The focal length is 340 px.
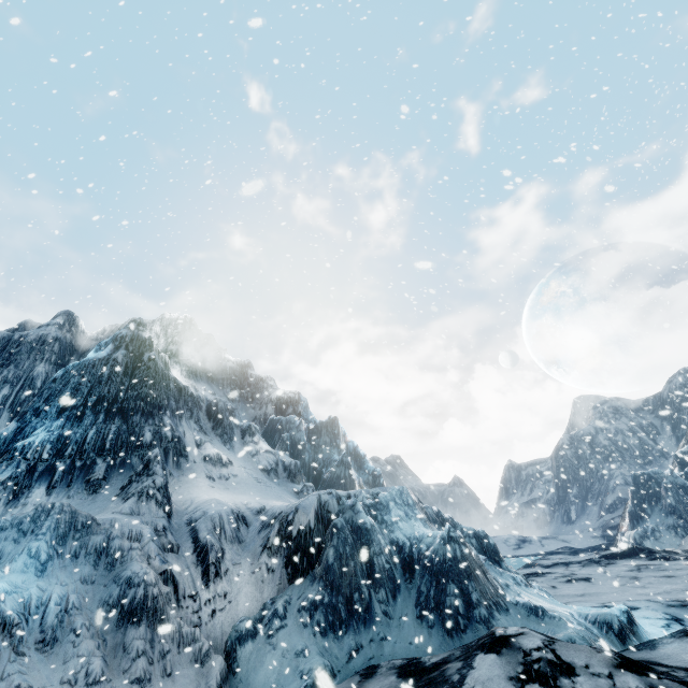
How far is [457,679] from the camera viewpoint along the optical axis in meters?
6.64

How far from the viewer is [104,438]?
1884cm

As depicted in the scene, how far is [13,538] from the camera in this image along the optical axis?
28.9 ft

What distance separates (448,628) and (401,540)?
11.5 feet

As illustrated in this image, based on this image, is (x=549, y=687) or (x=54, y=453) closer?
(x=549, y=687)

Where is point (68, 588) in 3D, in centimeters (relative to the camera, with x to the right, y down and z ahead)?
(-678, 602, 846)

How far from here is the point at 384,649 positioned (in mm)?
9477

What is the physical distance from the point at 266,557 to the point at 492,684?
8.37 meters

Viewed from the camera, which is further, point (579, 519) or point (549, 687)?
point (579, 519)

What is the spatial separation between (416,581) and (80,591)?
9.62 metres

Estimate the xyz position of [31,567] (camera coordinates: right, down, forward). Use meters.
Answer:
(-7.57, 5.41, 8.34)

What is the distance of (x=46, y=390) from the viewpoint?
66.9ft

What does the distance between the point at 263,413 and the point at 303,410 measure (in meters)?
4.16

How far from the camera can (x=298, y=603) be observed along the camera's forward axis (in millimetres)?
10914

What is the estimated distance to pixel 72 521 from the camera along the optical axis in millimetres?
9680

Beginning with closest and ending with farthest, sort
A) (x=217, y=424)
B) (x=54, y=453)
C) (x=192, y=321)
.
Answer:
(x=54, y=453) < (x=217, y=424) < (x=192, y=321)

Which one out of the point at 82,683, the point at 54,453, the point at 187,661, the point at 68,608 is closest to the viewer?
the point at 82,683

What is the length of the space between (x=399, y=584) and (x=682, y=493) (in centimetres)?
3893

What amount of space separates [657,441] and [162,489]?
3752 inches

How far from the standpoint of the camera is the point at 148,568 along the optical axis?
31.3 ft

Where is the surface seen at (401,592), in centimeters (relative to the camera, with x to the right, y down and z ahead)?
(188, 812, 1122)

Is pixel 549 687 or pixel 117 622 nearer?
pixel 549 687

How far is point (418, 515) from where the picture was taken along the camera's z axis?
1459cm
